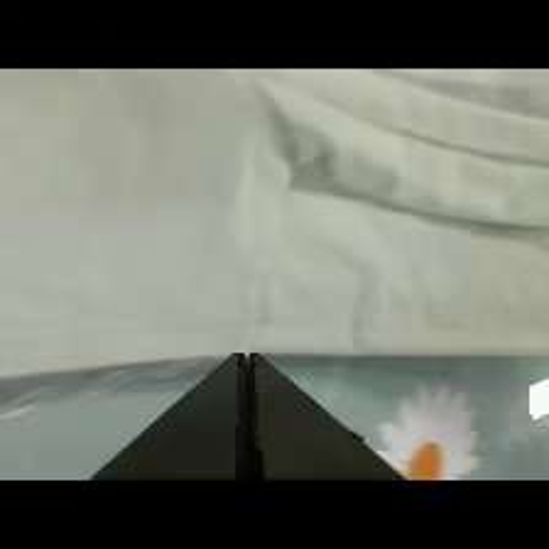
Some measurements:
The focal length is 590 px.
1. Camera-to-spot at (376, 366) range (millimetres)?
372
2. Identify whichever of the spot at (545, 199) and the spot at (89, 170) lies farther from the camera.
spot at (545, 199)
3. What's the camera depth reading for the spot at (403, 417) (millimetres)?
390
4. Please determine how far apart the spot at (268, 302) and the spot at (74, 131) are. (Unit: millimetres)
132
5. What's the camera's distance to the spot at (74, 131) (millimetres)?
253
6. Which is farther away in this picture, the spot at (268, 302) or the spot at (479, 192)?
spot at (479, 192)
